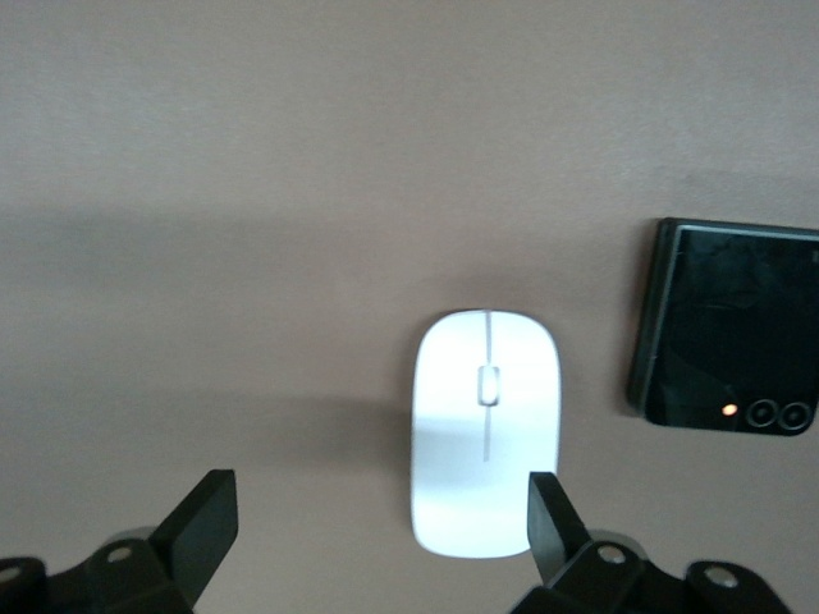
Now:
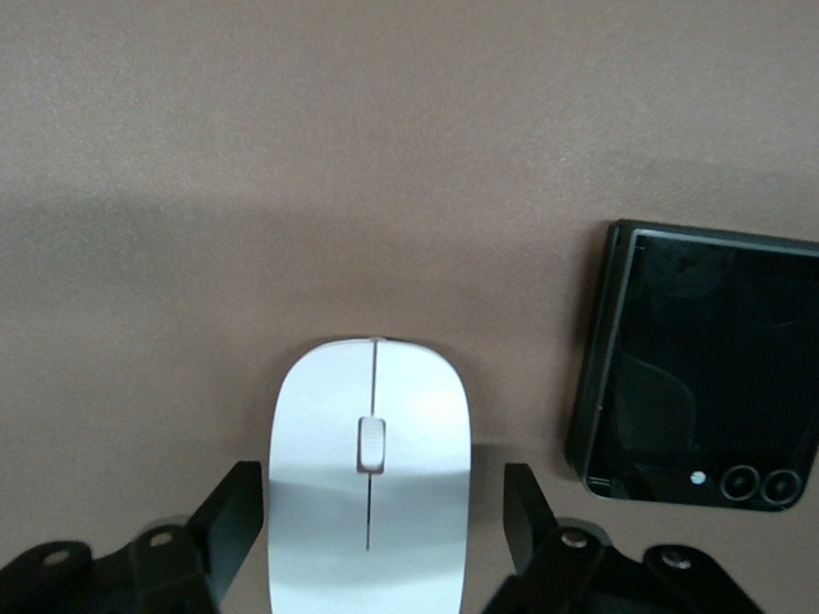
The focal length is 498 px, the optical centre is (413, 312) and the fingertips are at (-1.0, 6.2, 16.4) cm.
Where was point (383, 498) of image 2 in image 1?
[497, 425]
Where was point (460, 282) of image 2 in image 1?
[546, 267]
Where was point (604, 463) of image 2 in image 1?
[657, 400]
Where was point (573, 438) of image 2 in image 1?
[633, 383]
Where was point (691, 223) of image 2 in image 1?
[722, 218]
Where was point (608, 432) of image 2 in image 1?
[660, 378]
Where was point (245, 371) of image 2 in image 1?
[388, 337]
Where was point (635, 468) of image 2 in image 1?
[680, 404]
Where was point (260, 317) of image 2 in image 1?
[398, 297]
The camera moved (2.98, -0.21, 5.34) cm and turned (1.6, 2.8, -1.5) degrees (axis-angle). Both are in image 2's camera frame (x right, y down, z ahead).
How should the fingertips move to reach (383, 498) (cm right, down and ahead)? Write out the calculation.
In image 1: (497, 425)
Lens distortion: small
Corrected for the turn = (497, 425) rotated by (-1.6, -2.8, 1.5) degrees = (469, 441)
Shift in x = 469 - 383 = 86 px
Pixels from centre = 469 - 413 = 56 px
Depth = (focal length * move right - pixels from centre * move ahead) / shift = (498 * 2.98 - 56 * 5.34) / 86 = (1484.04 - 299.04) / 86 = 1185 / 86 = 13.8 cm
Right of the camera = (x - centre x) * depth / focal length = (383 - 413) * 13.8 / 498 = -0.8 cm
Down from the camera = (y - centre y) * depth / focal length = (498 - 312) * 13.8 / 498 = 5.2 cm
Offset = (right, down, depth) - fingertips = (-0.8, 5.2, 13.8) - (-1.0, 6.2, 16.4) = (0.2, -1.0, -2.6) cm
Between the fingers? maybe
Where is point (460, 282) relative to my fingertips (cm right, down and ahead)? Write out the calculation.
In image 1: (546, 267)
Lens distortion: small
Corrected for the turn = (546, 267) rotated by (-1.6, -2.8, 1.5) degrees = (521, 285)
Shift in x = 521 - 460 = 61 px
Pixels from centre = 521 - 413 = 108 px
Depth = (focal length * move right - pixels from centre * move ahead) / shift = (498 * 2.98 - 108 * 5.34) / 61 = (1484.04 - 576.72) / 61 = 907.32 / 61 = 14.9 cm
Right of the camera = (x - centre x) * depth / focal length = (460 - 413) * 14.9 / 498 = 1.4 cm
Down from the camera = (y - centre y) * depth / focal length = (282 - 312) * 14.9 / 498 = -0.9 cm
Offset = (right, down, depth) - fingertips = (1.4, -0.9, 14.9) - (-1.0, 6.2, 16.4) = (2.4, -7.1, -1.5) cm
Between the fingers? no
